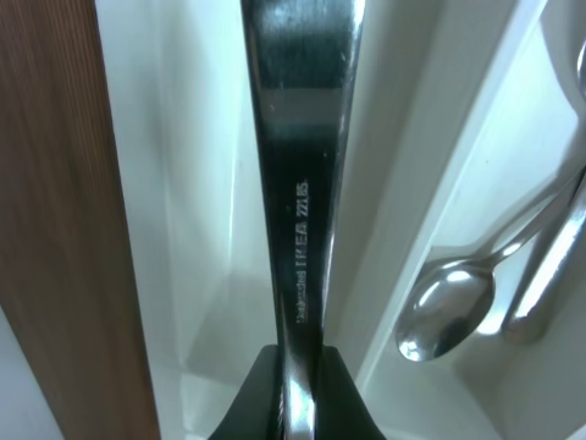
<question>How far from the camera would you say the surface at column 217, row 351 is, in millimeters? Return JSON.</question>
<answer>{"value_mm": 240}</answer>
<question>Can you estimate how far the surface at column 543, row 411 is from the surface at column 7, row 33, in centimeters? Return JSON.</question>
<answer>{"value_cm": 32.5}</answer>
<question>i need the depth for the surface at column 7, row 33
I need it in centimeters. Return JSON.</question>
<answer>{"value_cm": 19.0}</answer>
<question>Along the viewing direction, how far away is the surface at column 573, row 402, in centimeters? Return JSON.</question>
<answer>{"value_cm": 18.4}</answer>
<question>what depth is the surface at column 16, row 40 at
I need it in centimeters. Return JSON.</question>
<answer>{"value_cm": 19.1}</answer>
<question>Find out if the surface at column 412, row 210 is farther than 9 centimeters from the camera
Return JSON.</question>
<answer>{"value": true}</answer>
